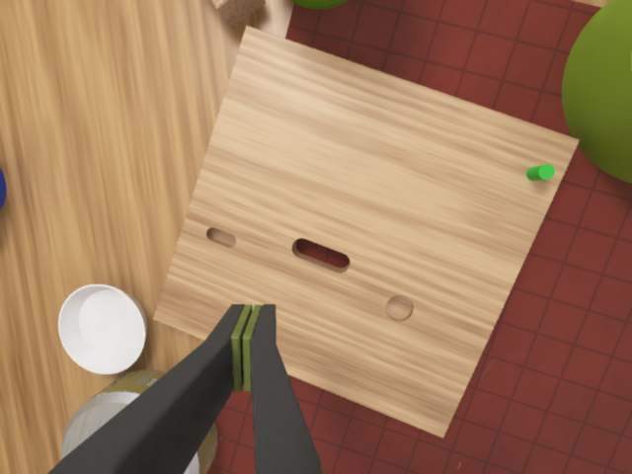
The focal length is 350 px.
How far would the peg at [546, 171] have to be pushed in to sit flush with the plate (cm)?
1.2 cm
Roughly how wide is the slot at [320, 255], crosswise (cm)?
1.1 cm
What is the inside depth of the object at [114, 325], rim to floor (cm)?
1.0 cm
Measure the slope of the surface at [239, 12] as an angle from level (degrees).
90°
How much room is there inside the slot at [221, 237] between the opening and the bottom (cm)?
0.8 cm
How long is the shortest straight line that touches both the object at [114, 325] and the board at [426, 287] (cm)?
0.8 cm
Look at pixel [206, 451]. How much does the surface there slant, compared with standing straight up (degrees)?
0°
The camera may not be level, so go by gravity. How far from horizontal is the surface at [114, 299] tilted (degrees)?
0°
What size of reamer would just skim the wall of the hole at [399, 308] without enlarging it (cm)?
1.5 cm
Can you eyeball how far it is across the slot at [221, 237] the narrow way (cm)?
0.8 cm
